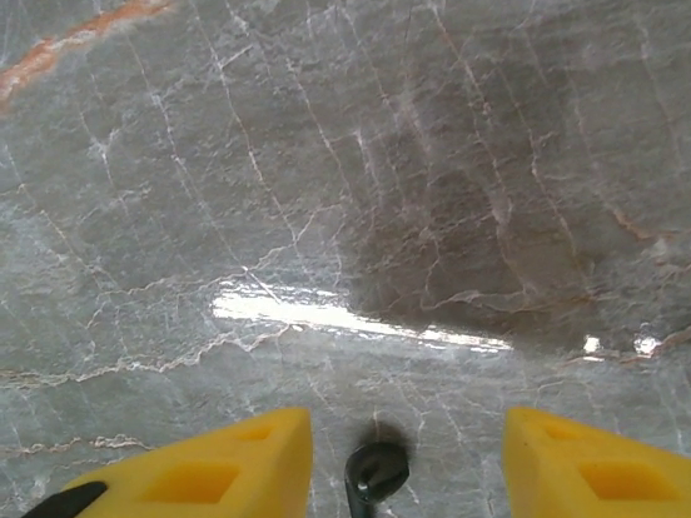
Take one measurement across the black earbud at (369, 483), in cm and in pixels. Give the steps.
Real size: about 1.3 cm
Endpoints: (346, 468), (388, 496)
Size in pixels = sqrt((388 - 346)^2 + (496 - 468)^2) = 50 px
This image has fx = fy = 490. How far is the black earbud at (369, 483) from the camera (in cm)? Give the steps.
Depth = focal length * real size / size in pixels = 490 * 1.3 / 50 = 12.7 cm
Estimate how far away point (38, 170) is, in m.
0.128
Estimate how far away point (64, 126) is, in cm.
12.3
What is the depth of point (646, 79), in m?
0.098
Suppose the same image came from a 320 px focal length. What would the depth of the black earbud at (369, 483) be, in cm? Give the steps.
Depth = focal length * real size / size in pixels = 320 * 1.3 / 50 = 8.3 cm
